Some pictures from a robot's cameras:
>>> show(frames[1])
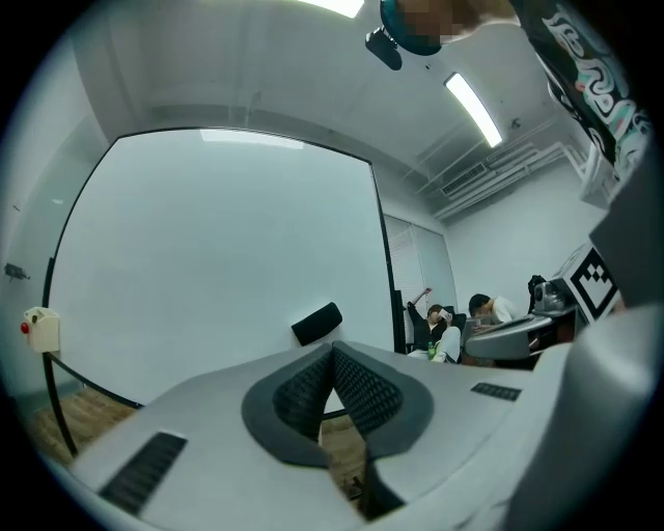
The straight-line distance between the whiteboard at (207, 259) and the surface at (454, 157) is 361.4 cm.
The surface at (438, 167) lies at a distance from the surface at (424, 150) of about 55.0 cm.
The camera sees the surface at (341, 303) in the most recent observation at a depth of 38.1 cm.
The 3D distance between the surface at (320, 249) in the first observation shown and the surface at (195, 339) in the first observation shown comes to 35.4 cm.
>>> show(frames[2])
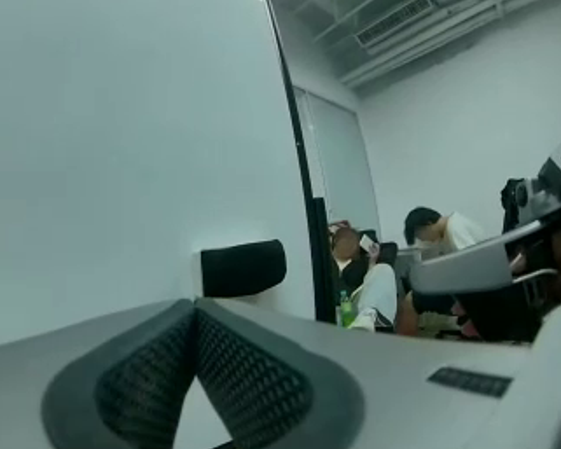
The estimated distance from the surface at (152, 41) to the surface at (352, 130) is 327.7 cm.
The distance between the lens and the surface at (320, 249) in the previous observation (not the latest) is 40.1 cm.
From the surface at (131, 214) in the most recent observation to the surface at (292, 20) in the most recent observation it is 334.5 cm.
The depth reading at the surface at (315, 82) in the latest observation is 270.0 cm.
